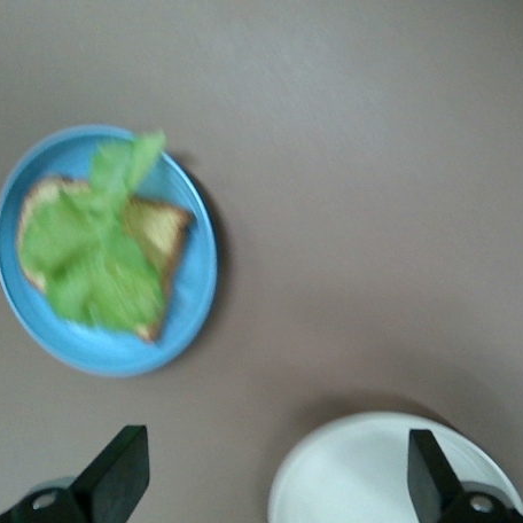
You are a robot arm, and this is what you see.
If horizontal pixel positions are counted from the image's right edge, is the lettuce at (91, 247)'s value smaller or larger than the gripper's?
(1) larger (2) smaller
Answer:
(1) larger
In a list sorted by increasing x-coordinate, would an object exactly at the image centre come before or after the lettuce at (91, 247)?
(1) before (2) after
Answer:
(2) after
